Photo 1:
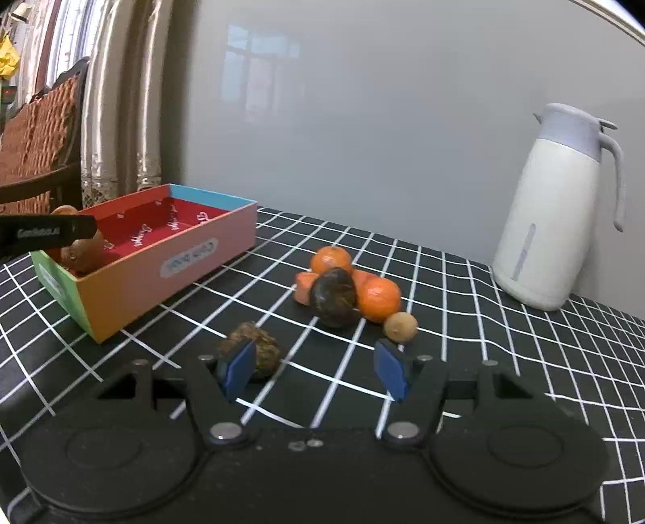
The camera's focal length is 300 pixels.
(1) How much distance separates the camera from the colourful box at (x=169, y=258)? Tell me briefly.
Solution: The colourful box at (x=169, y=258) sits 23.4 cm from the camera.
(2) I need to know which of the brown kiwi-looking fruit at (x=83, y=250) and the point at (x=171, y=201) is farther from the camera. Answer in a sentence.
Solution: Of the brown kiwi-looking fruit at (x=83, y=250) and the point at (x=171, y=201), the camera is farther from the point at (x=171, y=201).
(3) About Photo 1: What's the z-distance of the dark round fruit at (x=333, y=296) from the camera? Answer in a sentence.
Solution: Seen from the camera, the dark round fruit at (x=333, y=296) lies at a depth of 24.1 cm.
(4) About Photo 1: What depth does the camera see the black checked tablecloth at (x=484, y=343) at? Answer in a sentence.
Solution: In camera coordinates, the black checked tablecloth at (x=484, y=343) has a depth of 24.0 cm.
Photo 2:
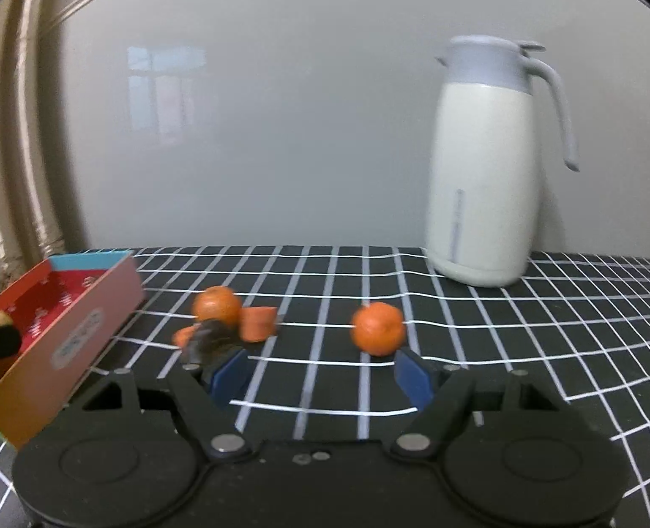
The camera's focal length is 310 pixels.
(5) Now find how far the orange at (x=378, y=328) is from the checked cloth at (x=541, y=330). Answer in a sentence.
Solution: In the real scene, the checked cloth at (x=541, y=330) and the orange at (x=378, y=328) are separated by 16.4 cm, point to point.
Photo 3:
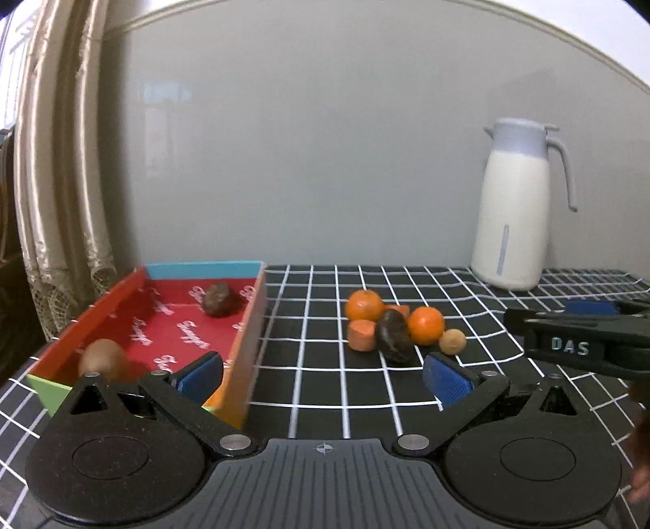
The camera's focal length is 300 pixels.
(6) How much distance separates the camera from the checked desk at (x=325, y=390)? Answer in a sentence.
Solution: The camera sees the checked desk at (x=325, y=390) at a depth of 23.6 cm.
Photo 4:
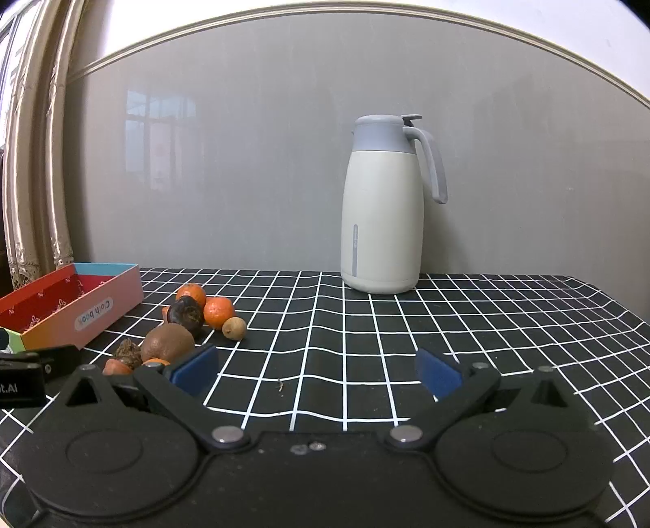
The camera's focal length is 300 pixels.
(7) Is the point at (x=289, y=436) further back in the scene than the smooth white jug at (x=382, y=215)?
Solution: Nope.
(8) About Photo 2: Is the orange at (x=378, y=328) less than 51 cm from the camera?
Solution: Yep.
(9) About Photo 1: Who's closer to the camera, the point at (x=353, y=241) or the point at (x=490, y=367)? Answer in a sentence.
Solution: Of the point at (x=353, y=241) and the point at (x=490, y=367), nearest the camera position is the point at (x=490, y=367).
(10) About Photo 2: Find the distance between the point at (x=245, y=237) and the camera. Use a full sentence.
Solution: The camera's distance to the point at (x=245, y=237) comes out to 47.0 cm.
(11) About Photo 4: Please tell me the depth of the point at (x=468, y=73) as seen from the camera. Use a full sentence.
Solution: The camera's distance to the point at (x=468, y=73) comes out to 44.1 cm.
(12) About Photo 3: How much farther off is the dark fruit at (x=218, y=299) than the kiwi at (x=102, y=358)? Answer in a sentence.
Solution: Measured from the camera, the dark fruit at (x=218, y=299) sits behind the kiwi at (x=102, y=358) by 14.2 cm.
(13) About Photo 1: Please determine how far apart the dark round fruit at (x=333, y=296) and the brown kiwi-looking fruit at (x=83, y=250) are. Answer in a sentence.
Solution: The vector from the dark round fruit at (x=333, y=296) to the brown kiwi-looking fruit at (x=83, y=250) has a length of 24.6 cm.
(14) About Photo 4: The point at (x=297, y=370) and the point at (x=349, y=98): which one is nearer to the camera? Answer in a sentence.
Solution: Of the two, the point at (x=297, y=370) and the point at (x=349, y=98), the one nearest the camera is the point at (x=297, y=370).
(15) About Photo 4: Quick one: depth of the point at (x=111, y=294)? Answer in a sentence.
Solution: The z-distance from the camera to the point at (x=111, y=294) is 32.9 cm.
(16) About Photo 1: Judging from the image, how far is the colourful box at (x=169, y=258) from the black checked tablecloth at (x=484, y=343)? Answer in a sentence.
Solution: The colourful box at (x=169, y=258) and the black checked tablecloth at (x=484, y=343) are 28.9 cm apart.
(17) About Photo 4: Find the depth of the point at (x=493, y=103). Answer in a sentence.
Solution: Measured from the camera, the point at (x=493, y=103) is 45.2 cm away.
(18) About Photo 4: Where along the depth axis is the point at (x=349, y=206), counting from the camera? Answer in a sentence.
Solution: Looking through the camera, the point at (x=349, y=206) is about 43.4 cm away.
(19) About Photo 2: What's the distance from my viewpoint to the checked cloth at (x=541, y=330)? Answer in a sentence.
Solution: The z-distance from the camera to the checked cloth at (x=541, y=330) is 23.7 cm.
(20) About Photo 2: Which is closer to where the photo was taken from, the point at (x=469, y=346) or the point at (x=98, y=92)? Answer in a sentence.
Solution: Checking the point at (x=469, y=346) against the point at (x=98, y=92), the one with less depth is the point at (x=469, y=346).
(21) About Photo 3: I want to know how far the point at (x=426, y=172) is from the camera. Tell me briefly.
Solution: The scene depth at the point at (x=426, y=172) is 47.7 cm.
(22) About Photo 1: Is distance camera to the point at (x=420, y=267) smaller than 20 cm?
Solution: Nope.
